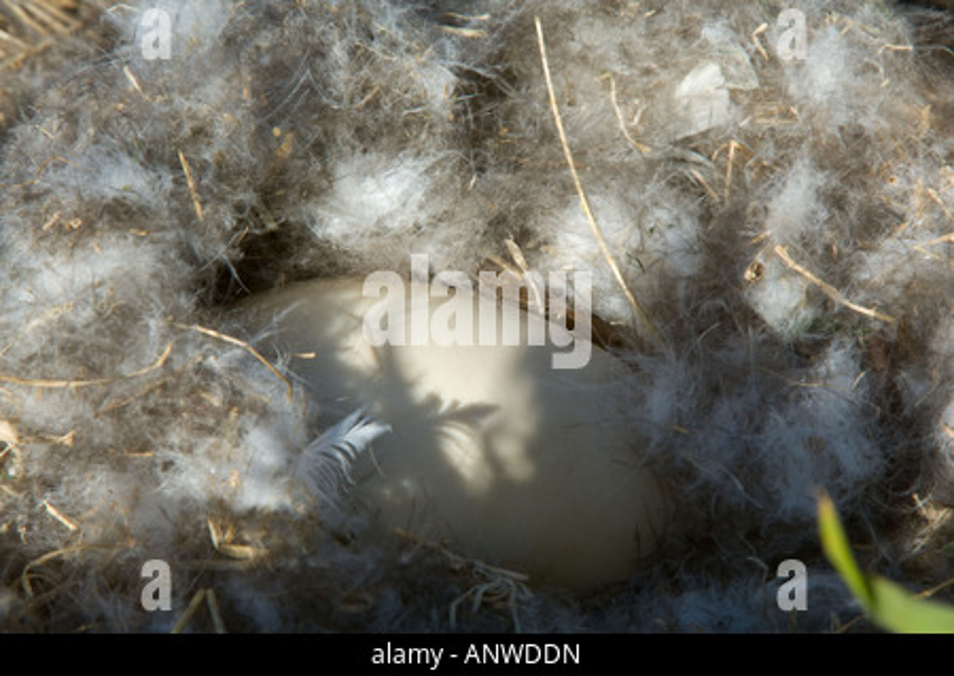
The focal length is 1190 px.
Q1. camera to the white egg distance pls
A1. 208mm

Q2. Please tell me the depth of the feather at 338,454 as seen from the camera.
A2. 203mm

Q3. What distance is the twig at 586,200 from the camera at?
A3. 235mm

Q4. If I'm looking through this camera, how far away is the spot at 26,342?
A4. 214mm

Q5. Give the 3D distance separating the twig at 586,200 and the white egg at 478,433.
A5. 55mm

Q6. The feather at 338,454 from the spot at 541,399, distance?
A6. 37mm

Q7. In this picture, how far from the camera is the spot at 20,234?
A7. 222mm

